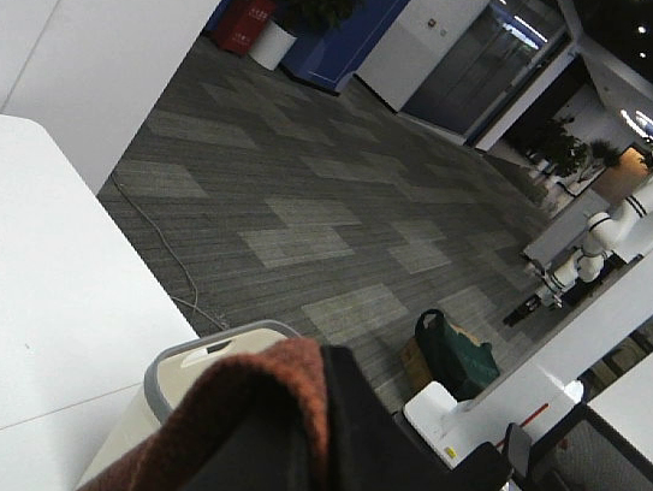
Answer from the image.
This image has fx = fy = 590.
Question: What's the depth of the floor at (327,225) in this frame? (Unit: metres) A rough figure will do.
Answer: 3.7 metres

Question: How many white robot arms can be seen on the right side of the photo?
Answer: Just one

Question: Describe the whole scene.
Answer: The camera is tilted, looking across an indoor room with patterned grey flooring. A reddish-brown cloth fills the bottom foreground beside a white table and a pale bin, while a dark green bag and a white robot arm are on the right. Plants and a blue structure are visible in the background.

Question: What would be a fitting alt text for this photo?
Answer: A tilted view of an office-like space with a reddish-brown cloth in the foreground and grey carpet beyond.

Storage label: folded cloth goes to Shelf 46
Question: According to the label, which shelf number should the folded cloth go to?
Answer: The folded cloth should go to Shelf 46.

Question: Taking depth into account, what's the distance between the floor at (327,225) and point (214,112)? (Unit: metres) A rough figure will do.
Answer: 1.1 metres

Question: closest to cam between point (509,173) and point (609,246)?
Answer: point (609,246)

